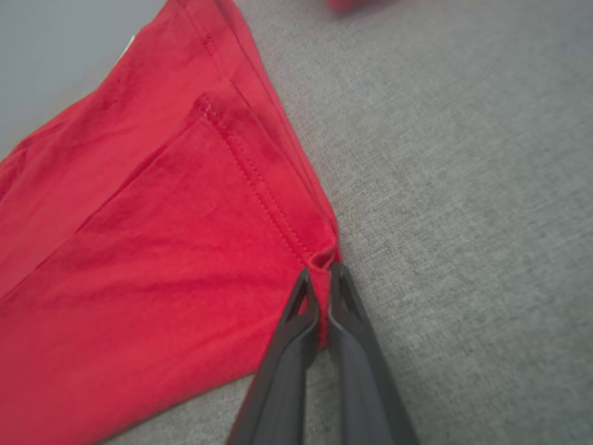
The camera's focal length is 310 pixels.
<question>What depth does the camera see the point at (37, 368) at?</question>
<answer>0.137 m</answer>
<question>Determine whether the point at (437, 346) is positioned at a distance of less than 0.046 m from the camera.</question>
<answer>no</answer>
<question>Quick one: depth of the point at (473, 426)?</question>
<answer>0.066 m</answer>
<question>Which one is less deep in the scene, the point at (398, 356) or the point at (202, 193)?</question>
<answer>the point at (398, 356)</answer>
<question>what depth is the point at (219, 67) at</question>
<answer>0.162 m</answer>
